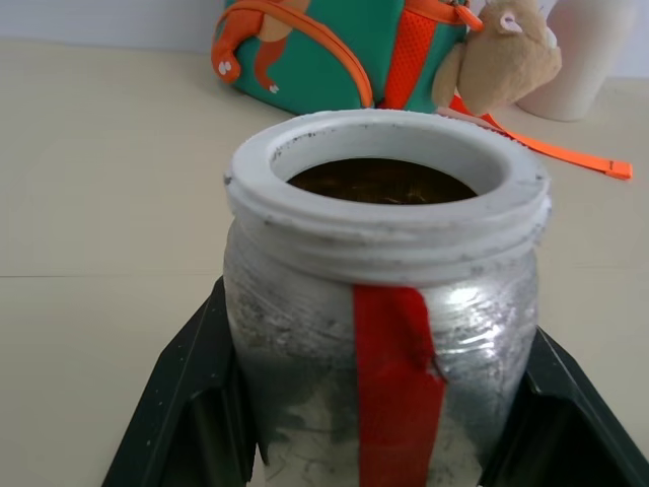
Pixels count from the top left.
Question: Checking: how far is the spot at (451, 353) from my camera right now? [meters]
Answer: I'd estimate 0.054 meters.

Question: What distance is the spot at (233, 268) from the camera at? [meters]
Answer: Roughly 0.060 meters from the viewpoint.

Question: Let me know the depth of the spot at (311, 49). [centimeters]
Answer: Its depth is about 33.1 centimeters.

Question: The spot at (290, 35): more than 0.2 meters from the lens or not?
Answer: yes

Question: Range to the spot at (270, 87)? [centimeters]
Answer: The camera is 34.9 centimeters from the spot at (270, 87).

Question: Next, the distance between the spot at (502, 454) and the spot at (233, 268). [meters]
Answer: My estimate is 0.052 meters.

